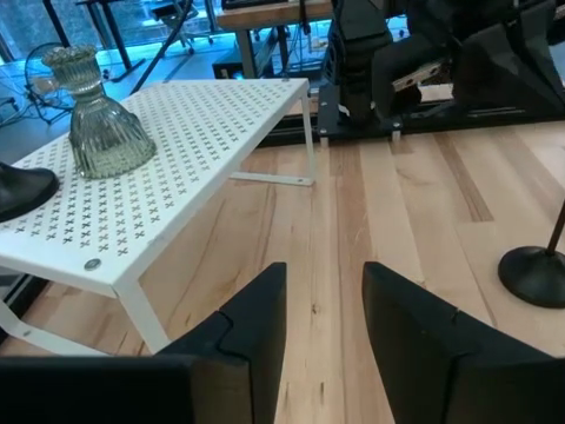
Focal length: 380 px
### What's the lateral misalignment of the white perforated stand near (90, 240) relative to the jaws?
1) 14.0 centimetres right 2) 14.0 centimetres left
2

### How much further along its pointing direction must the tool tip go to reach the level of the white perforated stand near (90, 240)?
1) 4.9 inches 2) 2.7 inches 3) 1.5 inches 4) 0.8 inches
1

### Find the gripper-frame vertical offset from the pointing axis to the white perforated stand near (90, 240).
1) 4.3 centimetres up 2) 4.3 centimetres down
2

